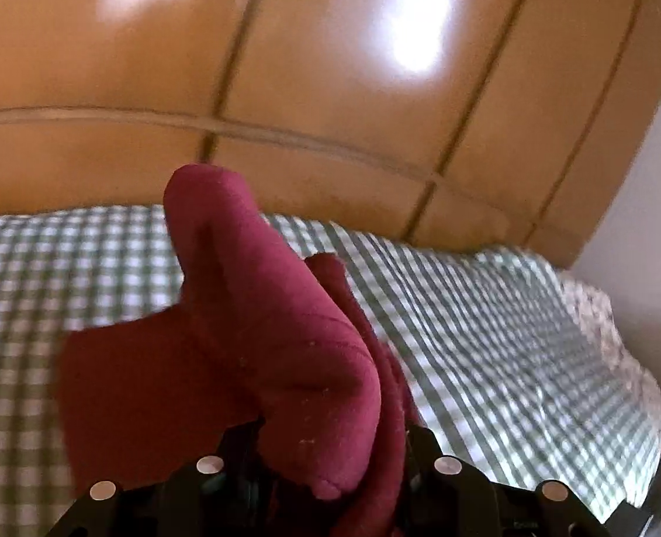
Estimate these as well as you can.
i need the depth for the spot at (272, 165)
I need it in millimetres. 484 millimetres
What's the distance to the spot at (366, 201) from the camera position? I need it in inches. 23.0 inches
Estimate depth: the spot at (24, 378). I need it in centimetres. 19.9 centimetres
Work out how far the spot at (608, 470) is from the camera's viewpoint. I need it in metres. 0.335 metres
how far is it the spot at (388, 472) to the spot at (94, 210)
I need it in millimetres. 459 millimetres
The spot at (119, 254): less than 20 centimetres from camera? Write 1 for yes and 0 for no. 0
